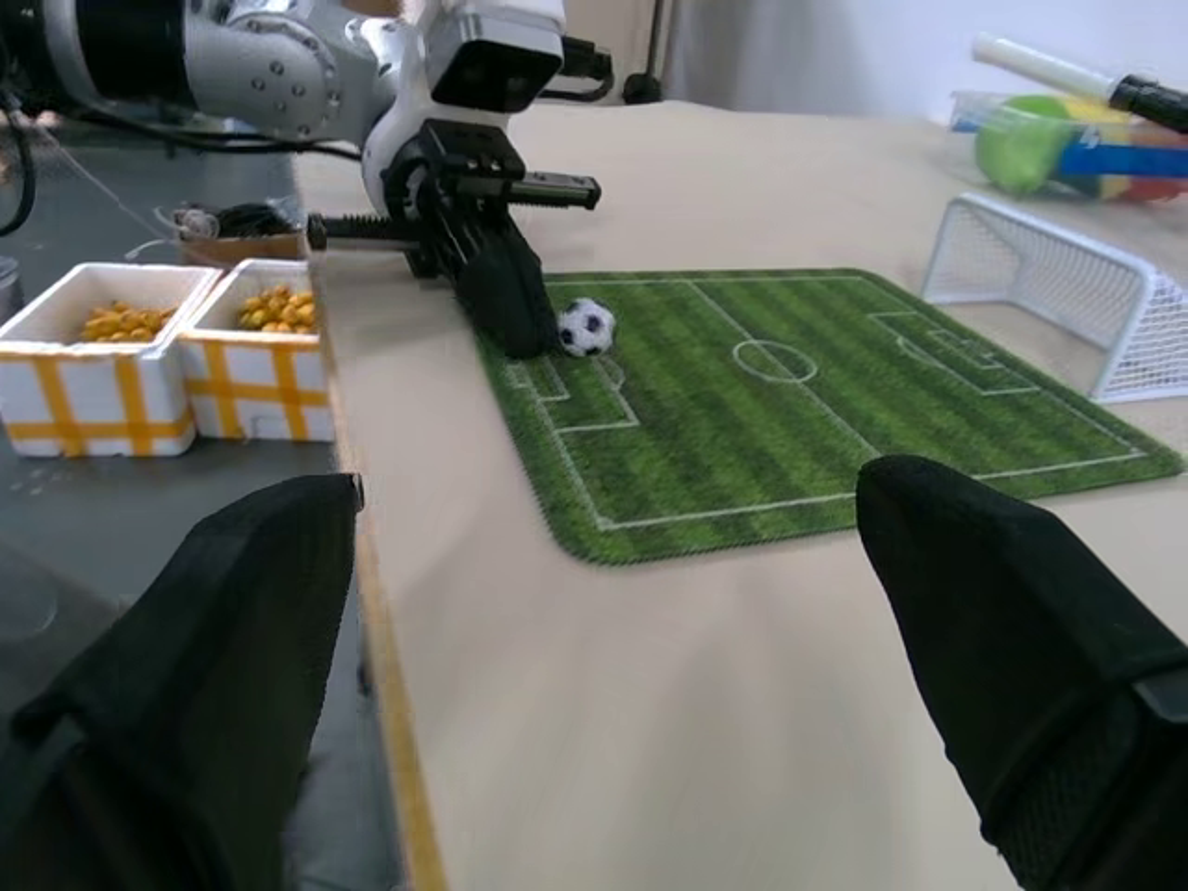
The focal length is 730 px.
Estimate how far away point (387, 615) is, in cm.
16.9
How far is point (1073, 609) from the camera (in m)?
0.063
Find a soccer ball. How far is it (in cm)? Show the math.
Location: (587, 323)
Edge pixels: (587, 299), (587, 355)
Apparent size = 355 − 299 = 56 px
Real size ≈ 2.1 cm
Distance from the camera = focal length × real size ÷ apparent size = 730 × 2.1 ÷ 56 = 27.4 cm
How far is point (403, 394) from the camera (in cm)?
25.0
